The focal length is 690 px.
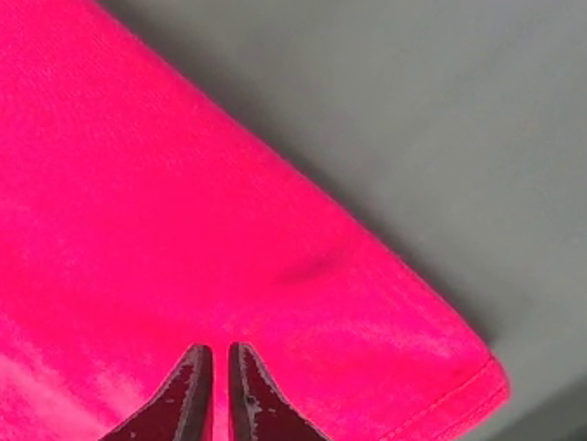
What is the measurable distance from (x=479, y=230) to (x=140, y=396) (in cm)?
9.4

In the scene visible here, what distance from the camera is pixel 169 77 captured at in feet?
0.443

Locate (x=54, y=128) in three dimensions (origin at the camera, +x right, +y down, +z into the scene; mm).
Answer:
(-48, -19, 135)

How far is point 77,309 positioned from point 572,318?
0.132 m

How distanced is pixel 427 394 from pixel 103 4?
12.2 cm

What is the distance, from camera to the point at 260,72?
0.462ft

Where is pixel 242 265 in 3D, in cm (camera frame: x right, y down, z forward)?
(-1.2, 1.0, 15.6)

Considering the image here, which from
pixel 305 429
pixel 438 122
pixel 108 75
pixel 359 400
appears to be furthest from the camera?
pixel 359 400

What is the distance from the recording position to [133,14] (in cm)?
13.1

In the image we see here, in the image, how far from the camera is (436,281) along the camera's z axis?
17.7 centimetres

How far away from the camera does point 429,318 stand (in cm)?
17.0

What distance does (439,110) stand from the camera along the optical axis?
0.500 feet

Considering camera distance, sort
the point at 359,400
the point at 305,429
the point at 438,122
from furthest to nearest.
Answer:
the point at 359,400, the point at 438,122, the point at 305,429

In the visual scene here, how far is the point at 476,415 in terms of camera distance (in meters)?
0.185

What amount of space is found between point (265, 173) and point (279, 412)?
2.43 inches

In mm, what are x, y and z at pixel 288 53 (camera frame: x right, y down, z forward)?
(-1, -33, 140)

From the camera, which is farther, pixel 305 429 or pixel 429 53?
pixel 429 53

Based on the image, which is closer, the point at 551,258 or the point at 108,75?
the point at 108,75

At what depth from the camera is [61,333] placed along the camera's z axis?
15.7 centimetres

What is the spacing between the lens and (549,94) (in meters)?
0.155

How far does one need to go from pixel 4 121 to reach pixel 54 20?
0.023 meters

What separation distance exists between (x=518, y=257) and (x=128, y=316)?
9.8 centimetres

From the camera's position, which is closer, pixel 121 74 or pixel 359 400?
pixel 121 74
